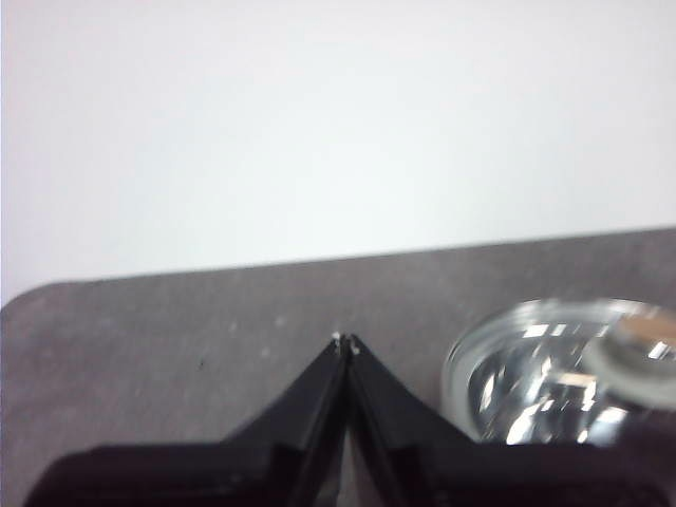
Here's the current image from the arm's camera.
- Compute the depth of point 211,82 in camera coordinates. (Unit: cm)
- 69.4cm
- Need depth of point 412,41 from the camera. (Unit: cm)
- 69.7cm
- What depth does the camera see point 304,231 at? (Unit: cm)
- 82.1cm
